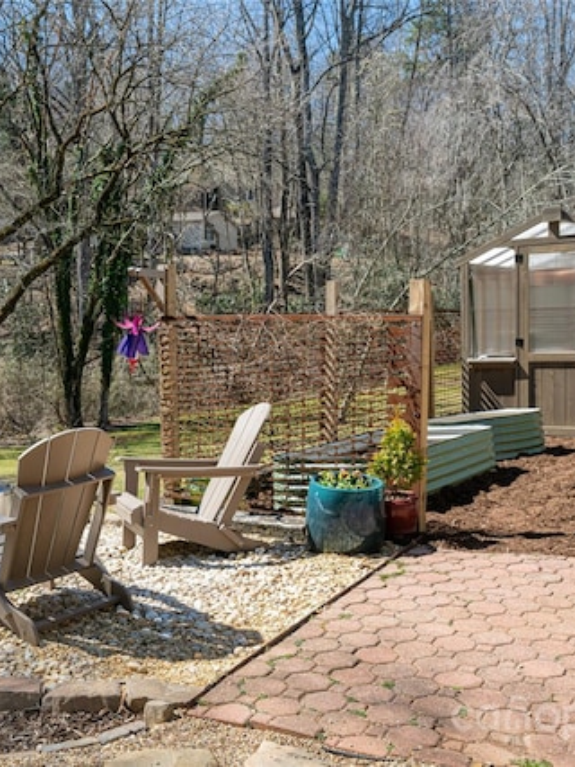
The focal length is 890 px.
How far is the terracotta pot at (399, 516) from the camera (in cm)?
571.9
